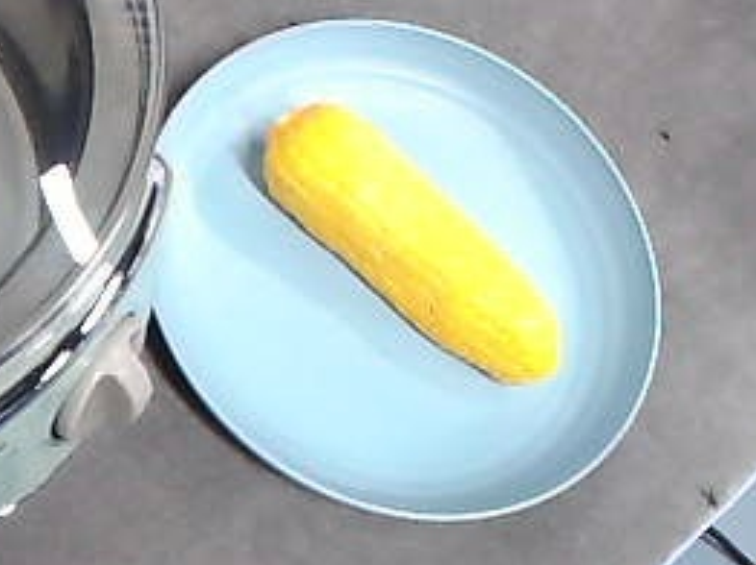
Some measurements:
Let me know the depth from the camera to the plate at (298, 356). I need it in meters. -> 0.470 m
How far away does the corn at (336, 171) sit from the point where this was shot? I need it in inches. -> 18.0 in
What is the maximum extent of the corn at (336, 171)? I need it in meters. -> 0.133 m
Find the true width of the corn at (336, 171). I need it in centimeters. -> 4.1 cm
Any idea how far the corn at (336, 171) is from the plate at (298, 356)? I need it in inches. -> 2.6 in
